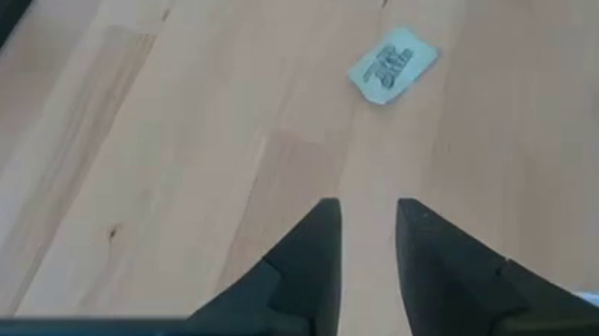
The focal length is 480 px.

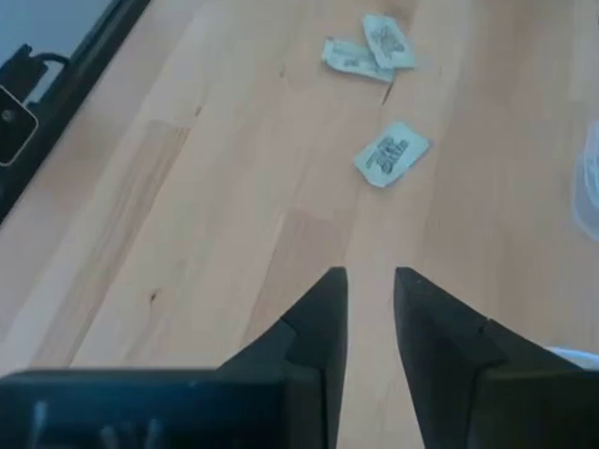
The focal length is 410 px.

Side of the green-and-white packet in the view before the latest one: right.
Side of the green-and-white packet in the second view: right.
